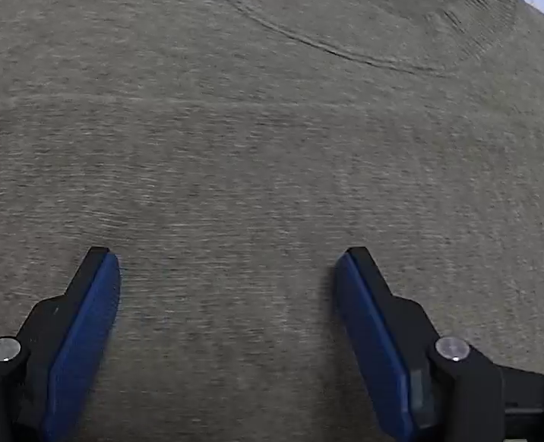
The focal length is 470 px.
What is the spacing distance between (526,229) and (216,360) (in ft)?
0.40

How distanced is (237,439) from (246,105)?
3.94 inches

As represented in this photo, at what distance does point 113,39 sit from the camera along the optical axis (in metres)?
0.14

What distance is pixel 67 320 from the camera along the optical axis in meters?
0.08

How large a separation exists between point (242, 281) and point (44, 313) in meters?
0.06

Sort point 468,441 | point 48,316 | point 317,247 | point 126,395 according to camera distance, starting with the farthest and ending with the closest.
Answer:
point 317,247 > point 126,395 > point 48,316 > point 468,441

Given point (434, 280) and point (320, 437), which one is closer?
point (320, 437)

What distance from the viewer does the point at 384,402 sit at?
8.2 cm

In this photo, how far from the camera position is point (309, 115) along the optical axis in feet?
0.49

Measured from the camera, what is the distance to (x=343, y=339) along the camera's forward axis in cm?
12.8

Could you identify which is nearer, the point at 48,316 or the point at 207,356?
the point at 48,316

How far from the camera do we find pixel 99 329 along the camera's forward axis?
9.7 centimetres

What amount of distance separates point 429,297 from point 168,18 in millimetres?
129

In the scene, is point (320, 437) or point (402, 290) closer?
point (320, 437)

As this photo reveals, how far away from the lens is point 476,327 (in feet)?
0.46

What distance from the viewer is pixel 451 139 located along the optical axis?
163 millimetres

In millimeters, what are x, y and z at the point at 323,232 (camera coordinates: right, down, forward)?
(15, 4, 137)

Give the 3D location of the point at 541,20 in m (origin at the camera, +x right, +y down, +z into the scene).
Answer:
(0.150, -0.100, 0.206)

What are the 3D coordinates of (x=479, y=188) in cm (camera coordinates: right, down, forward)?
(7.6, -0.9, 15.8)

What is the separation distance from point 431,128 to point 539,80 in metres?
0.08

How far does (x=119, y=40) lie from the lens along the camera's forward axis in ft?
0.47

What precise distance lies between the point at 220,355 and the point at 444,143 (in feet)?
0.35

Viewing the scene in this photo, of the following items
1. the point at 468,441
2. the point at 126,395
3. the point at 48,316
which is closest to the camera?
the point at 468,441
